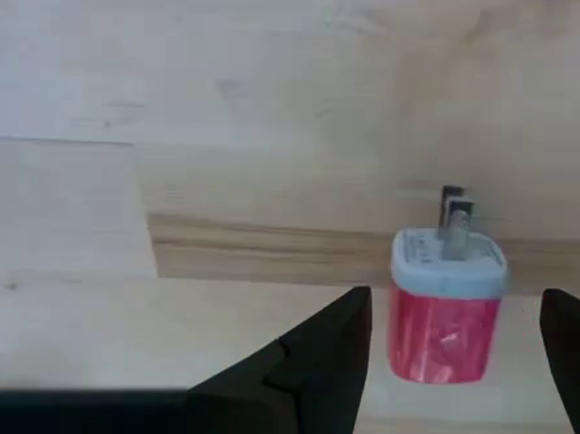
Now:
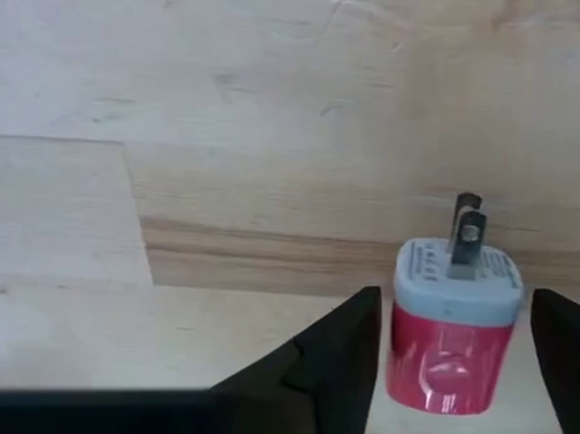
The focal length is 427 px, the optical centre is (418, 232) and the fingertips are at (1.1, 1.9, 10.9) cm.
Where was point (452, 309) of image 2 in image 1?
[446, 287]
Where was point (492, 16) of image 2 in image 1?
[467, 29]
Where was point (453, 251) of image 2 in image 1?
[443, 237]
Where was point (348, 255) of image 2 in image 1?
[343, 245]
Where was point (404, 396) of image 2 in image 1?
[404, 370]
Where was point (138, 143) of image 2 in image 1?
[146, 144]
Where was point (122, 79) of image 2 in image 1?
[131, 85]
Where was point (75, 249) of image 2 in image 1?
[83, 245]
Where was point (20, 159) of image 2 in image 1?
[32, 160]
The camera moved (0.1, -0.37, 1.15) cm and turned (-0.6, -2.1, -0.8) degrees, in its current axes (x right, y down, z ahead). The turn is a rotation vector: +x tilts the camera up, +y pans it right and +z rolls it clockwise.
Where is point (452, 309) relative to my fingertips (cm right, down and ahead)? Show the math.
Same point in image 1: (446, 287)
Lens distortion: small
Without the rotation = (446, 287) rotated by (0.6, 2.1, 0.8) degrees = (461, 283)
Parallax in y = 283 − 309 = -26 px
Pixels from centre = 283 − 232 = 51 px
Depth = (focal length × move down − pixels from centre × move ahead) ÷ parallax = (427 × (-0.37) − 51 × 1.15) ÷ (-26) = (-157.99 − 58.65) ÷ (-26) = -216.64 ÷ (-26) = 8.3 cm
Right of the camera = (x − centre x) × depth ÷ focal length = (452 − 418) × 8.3 ÷ 427 = 0.7 cm
Down from the camera = (y − centre y) × depth ÷ focal length = (309 − 232) × 8.3 ÷ 427 = 1.5 cm
Offset = (right, down, depth) − fingertips = (0.7, 1.5, 8.3) − (1.1, 1.9, 10.9) = (-0.4, -0.4, -2.6) cm
Is that point where the fingertips would close? maybe
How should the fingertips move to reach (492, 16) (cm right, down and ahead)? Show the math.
Same point in image 1: (467, 29)
Lens distortion: small
Without the rotation = (467, 29) rotated by (0.6, 2.1, 0.8) degrees = (486, 23)
Parallax in y = 23 − 16 = 7 px, too small to triangulate
Depth by eye ≈ 9.1 cm
Right of the camera = (x − centre x) × depth ÷ focal length = (492 − 418) × 9.1 ÷ 427 = 1.6 cm
Down from the camera = (y − centre y) × depth ÷ focal length = (16 − 232) × 9.1 ÷ 427 = -4.6 cm
Offset = (right, down, depth) − fingertips = (1.6, -4.6, 9.1) − (1.1, 1.9, 10.9) = (0.5, -6.5, -1.8) cm
Is that point where the fingertips would close? no
